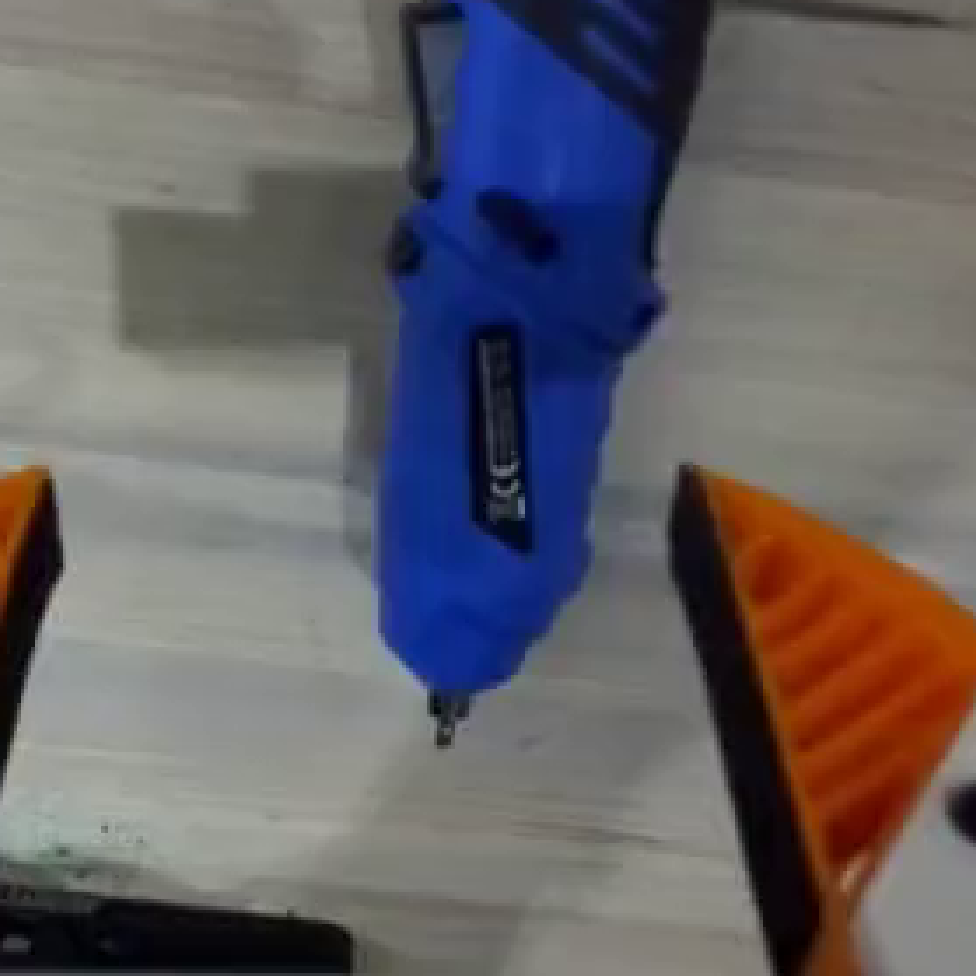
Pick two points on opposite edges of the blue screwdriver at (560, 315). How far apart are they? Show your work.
Real size ≈ 5.1 cm
Endpoints: (397, 300), (652, 325)
Size in the image = √((652 - 397)² + (325 - 300)²) = 256 px
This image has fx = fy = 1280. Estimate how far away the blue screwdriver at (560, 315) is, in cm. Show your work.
Depth = focal length × real size / size in the image = 1280 × 5.1 / 256 = 25.5 cm
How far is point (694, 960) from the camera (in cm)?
38.6
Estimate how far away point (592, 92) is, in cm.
23.0
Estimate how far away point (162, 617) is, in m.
0.331
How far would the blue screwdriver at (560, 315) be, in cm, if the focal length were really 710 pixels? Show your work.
Depth = focal length × real size / size in the image = 710 × 5.1 / 256 = 14.1 cm
